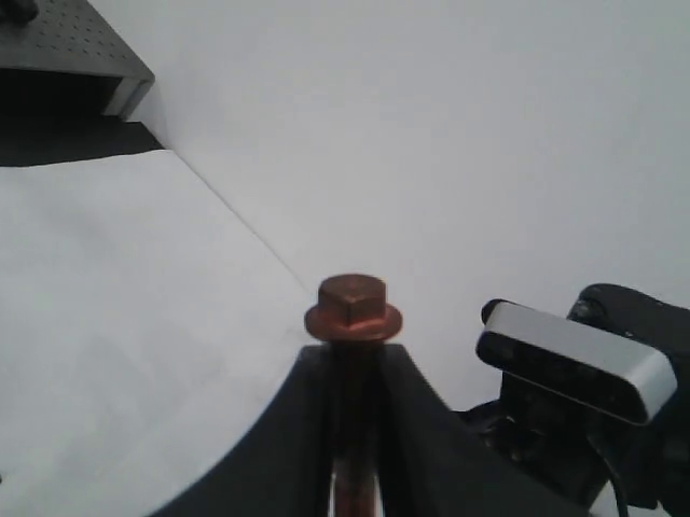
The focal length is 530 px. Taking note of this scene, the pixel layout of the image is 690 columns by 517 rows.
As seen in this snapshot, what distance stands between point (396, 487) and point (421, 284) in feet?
2.085

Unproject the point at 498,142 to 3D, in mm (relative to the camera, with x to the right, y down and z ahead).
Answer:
(183, -111, 638)

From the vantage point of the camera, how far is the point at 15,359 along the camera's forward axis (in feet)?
1.373

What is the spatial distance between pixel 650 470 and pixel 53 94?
68.6cm

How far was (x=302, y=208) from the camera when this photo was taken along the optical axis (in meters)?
0.745

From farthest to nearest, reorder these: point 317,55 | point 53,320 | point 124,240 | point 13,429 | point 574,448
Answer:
point 317,55
point 124,240
point 53,320
point 13,429
point 574,448

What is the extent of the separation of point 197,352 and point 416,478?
0.523m

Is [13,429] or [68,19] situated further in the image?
[68,19]

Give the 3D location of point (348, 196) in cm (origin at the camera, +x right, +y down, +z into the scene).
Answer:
(0.4, -5.3, 71.7)

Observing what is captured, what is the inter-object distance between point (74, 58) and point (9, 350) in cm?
39.4

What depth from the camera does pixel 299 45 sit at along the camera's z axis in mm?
693

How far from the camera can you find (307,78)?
699 mm

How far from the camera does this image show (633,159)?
1.950 ft

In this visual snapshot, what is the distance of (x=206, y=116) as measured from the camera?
76.3cm

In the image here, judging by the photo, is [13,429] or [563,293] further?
[563,293]

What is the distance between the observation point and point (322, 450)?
8.9 cm

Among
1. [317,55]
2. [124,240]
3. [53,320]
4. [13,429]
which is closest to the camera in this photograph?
[13,429]

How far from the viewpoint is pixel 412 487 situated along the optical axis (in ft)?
0.217

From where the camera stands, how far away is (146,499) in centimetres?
41.7

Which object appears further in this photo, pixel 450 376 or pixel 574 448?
pixel 450 376

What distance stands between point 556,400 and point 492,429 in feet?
0.119

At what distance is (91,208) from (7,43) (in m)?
0.198

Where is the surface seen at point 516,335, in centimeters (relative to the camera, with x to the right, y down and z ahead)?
(8.2, 4.8, 25.7)
